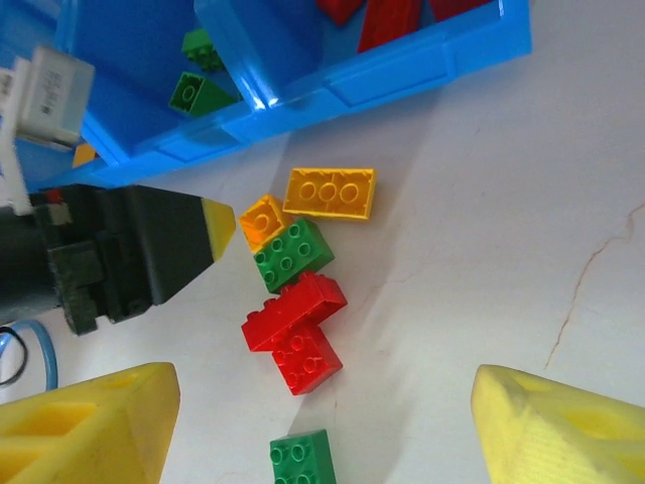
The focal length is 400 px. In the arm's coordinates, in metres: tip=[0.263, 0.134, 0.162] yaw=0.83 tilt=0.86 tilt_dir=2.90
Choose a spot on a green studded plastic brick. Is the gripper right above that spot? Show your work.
Green studded plastic brick: pixel (298, 251)
Spot straight below the gripper: (456, 364)
Gap right in the image ~ -0.090 m
Gap up in the image ~ 0.070 m
Image right, in the arm's axes = (cos(yaw), sin(yaw)) = (cos(0.83), sin(0.83)) = (0.675, 0.738)
Image up, in the arm's axes = (-sin(yaw), cos(yaw)) = (-0.738, 0.675)
Move = gap right * image right + gap up * image up = -0.090 * (0.675, 0.738) + 0.070 * (-0.738, 0.675) = (-0.112, -0.019) m
Target = tip + move = (0.263, 0.134) + (-0.112, -0.019) = (0.151, 0.115) m
Length of the move = sqrt((-0.112)**2 + (-0.019)**2) = 0.114 m
Lined up (within 0.02 m)? 0.114 >= 0.02, so no
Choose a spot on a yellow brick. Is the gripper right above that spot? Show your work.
Yellow brick: pixel (318, 192)
Spot straight below the gripper: (456, 364)
Gap right in the image ~ -0.076 m
Gap up in the image ~ 0.110 m
Image right, in the arm's axes = (cos(yaw), sin(yaw)) = (cos(0.83), sin(0.83)) = (0.675, 0.738)
Image up, in the arm's axes = (-sin(yaw), cos(yaw)) = (-0.738, 0.675)
Move = gap right * image right + gap up * image up = -0.076 * (0.675, 0.738) + 0.110 * (-0.738, 0.675) = (-0.132, 0.018) m
Target = tip + move = (0.263, 0.134) + (-0.132, 0.018) = (0.131, 0.152) m
Length of the move = sqrt((-0.132)**2 + 0.018**2) = 0.133 m
Lined up (within 0.02 m)? 0.133 >= 0.02, so no
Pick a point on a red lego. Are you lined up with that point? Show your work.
Red lego: pixel (390, 19)
Spot straight below the gripper: (456, 364)
Gap right in the image ~ -0.019 m
Gap up in the image ~ 0.219 m
Image right, in the arm's axes = (cos(yaw), sin(yaw)) = (cos(0.83), sin(0.83)) = (0.675, 0.738)
Image up, in the arm's axes = (-sin(yaw), cos(yaw)) = (-0.738, 0.675)
Move = gap right * image right + gap up * image up = -0.019 * (0.675, 0.738) + 0.219 * (-0.738, 0.675) = (-0.174, 0.134) m
Target = tip + move = (0.263, 0.134) + (-0.174, 0.134) = (0.089, 0.268) m
Length of the move = sqrt((-0.174)**2 + 0.134**2) = 0.220 m
Lined up (within 0.02 m)? 0.220 >= 0.02, so no
